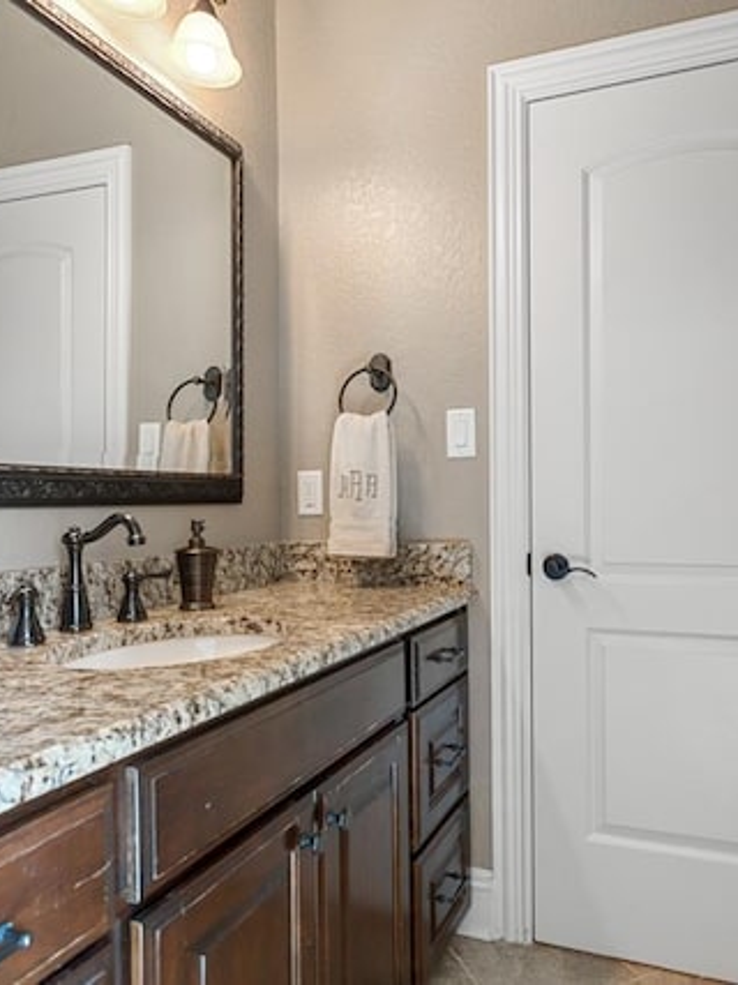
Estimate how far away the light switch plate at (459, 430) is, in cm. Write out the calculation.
Edge pixels: (460, 407), (461, 459)
Physical span ≈ 13.3 cm
Span in the image = √((461 − 460)² + (459 − 407)²) = 52 px
Focal length ≈ 730 px
Distance from the camera = focal length × physical span / span in the image = 730 × 13.3 / 52 = 186.7 cm
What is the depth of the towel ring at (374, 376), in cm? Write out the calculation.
Edge pixels: (385, 354), (385, 411)
Physical span ≈ 15.4 cm
Span in the image = 411 − 354 = 57 px
Distance from the camera = focal length × physical span / span in the image = 730 × 15.4 / 57 = 197.2 cm
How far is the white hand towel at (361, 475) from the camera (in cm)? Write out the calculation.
Edge pixels: (362, 414), (361, 558)
Physical span ≈ 36.3 cm
Span in the image = √((362 − 361)² + (558 − 414)²) = 144 px
Distance from the camera = focal length × physical span / span in the image = 730 × 36.3 / 144 = 184.0 cm
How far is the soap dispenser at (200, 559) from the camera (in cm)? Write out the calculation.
Edge pixels: (196, 519), (196, 610)
Physical span ≈ 19.5 cm
Span in the image = 610 − 519 = 91 px
Distance from the camera = focal length × physical span / span in the image = 730 × 19.5 / 91 = 156.4 cm
